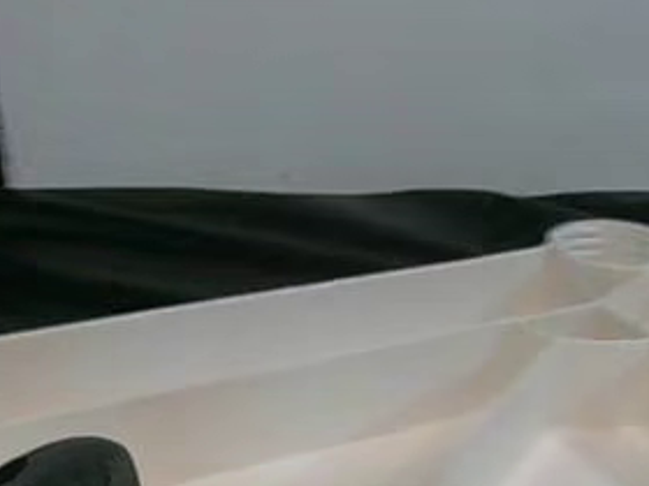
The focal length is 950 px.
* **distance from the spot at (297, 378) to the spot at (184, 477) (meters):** 0.049
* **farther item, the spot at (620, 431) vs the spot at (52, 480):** spot at (620, 431)
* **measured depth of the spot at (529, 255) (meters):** 0.387
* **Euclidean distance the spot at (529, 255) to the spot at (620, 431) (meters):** 0.088
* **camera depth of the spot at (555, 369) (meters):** 0.317
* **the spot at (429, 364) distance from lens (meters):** 0.327
